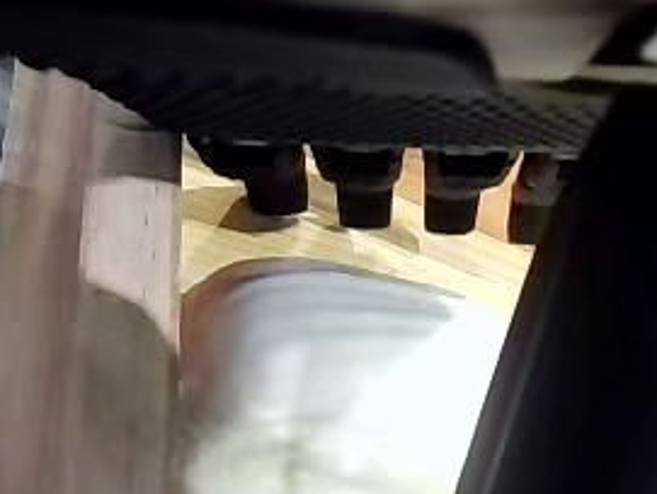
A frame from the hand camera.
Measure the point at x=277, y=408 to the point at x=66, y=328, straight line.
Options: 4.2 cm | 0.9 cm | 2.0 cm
4.2 cm
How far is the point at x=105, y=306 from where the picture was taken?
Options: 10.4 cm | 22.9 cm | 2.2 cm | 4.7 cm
10.4 cm
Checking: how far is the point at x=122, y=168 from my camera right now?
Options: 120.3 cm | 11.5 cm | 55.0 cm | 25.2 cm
11.5 cm
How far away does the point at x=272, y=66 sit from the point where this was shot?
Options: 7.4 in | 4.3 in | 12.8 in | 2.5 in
2.5 in
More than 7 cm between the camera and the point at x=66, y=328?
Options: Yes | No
Yes
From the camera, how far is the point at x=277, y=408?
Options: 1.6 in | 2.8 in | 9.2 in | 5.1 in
5.1 in
